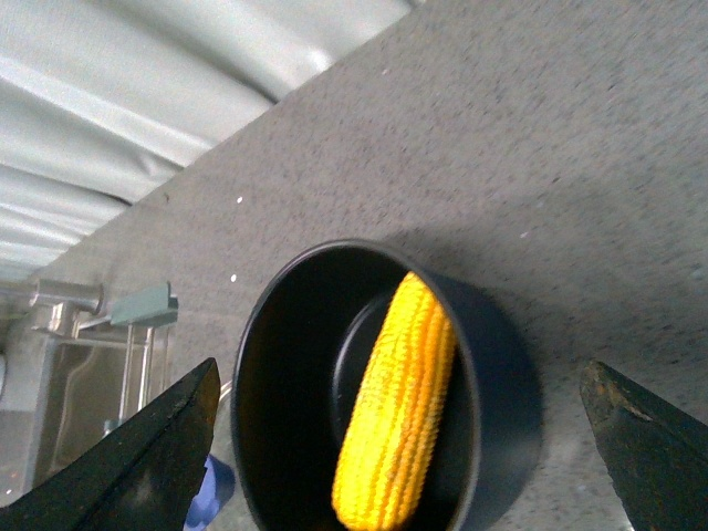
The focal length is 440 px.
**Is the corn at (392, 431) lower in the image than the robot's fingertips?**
Yes.

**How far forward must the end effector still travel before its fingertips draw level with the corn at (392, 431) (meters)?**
Approximately 0.084 m.

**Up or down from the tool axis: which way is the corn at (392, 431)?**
Move the gripper down.

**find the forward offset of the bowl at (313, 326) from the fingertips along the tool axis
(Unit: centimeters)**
Still 17.3 cm.

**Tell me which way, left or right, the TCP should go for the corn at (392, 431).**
Easy: right.

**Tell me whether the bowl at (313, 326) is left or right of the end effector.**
It's left for the bowl at (313, 326).

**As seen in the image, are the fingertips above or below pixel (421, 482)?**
In the image, the fingertips are above pixel (421, 482).

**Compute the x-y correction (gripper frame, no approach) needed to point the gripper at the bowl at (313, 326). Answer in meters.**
Shift 0.037 m to the left and 0.120 m down.

